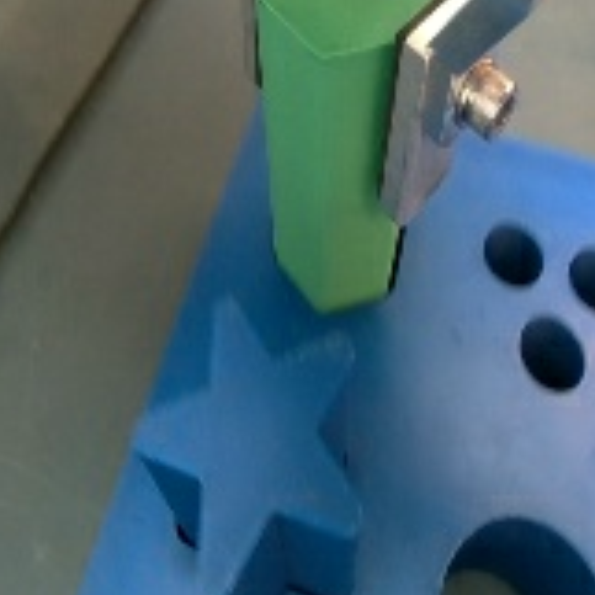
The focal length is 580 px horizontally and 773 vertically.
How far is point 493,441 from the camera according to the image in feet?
0.527

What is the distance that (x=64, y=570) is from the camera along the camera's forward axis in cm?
20.1

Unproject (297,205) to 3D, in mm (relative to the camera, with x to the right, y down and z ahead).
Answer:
(0, -19, 157)

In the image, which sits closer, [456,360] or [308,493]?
[308,493]

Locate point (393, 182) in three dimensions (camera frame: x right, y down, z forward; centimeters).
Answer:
(2.3, -2.0, 13.5)

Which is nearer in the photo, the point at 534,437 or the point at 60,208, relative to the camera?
the point at 534,437

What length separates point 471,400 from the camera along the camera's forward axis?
0.542ft

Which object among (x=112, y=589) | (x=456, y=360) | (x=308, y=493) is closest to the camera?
(x=308, y=493)

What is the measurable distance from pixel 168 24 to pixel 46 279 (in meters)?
0.126

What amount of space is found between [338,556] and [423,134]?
2.65 inches

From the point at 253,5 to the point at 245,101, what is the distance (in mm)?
146

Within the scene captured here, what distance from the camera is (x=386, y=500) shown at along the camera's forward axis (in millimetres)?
156

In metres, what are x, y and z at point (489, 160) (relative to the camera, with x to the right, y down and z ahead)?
(0.067, -0.036, 0.198)

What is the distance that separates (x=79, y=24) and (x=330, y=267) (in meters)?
0.190

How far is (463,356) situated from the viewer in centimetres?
17.1

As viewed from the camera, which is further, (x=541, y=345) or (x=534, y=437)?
(x=541, y=345)

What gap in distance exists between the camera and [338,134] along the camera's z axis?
5.05 inches

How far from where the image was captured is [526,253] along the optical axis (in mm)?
191

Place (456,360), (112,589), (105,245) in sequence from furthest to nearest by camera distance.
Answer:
(105,245) > (456,360) > (112,589)

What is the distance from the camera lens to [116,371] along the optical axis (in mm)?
228

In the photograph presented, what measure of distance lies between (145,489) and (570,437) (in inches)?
4.58

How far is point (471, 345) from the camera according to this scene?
0.172 metres

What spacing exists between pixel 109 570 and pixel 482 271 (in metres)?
0.125
